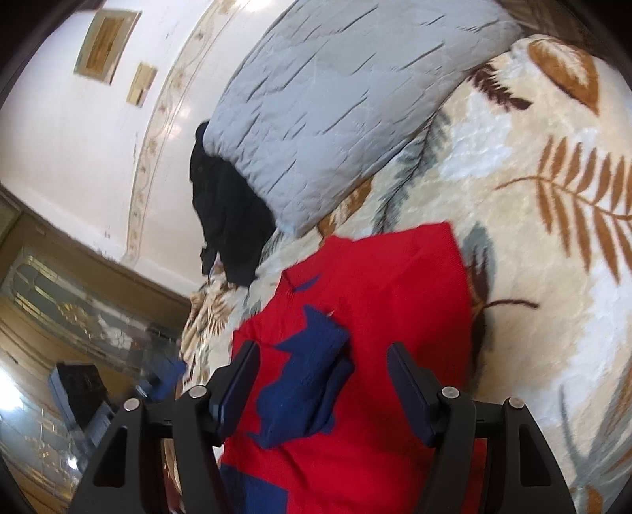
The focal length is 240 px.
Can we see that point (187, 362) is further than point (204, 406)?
Yes

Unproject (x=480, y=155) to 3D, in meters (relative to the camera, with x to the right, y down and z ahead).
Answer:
(0.155, -0.119, 0.177)

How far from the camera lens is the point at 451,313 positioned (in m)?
0.149

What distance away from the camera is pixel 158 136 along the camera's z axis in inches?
25.19

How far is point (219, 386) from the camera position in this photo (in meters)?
0.079

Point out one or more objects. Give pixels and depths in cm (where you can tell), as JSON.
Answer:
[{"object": "navy sleeve", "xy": [312, 376], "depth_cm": 20.4}, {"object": "white wall", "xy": [71, 131]}, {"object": "dark wooden cabinet", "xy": [59, 297]}, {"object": "cream blanket", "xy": [553, 277]}]

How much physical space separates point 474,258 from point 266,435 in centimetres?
27.1

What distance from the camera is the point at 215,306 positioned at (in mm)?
667

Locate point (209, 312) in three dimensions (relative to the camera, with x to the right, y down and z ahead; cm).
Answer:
(-34.4, 10.4, 69.7)

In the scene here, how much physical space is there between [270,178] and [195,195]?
511mm

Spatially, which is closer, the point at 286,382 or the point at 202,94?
the point at 286,382

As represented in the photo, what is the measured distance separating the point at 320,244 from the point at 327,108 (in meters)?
0.203

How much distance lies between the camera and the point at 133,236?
104.0 centimetres

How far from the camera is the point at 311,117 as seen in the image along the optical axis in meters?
0.288

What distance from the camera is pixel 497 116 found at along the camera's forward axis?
159mm

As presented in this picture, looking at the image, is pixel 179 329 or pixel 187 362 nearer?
pixel 187 362

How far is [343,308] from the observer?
0.743 feet

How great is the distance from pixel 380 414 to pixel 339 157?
0.296 meters
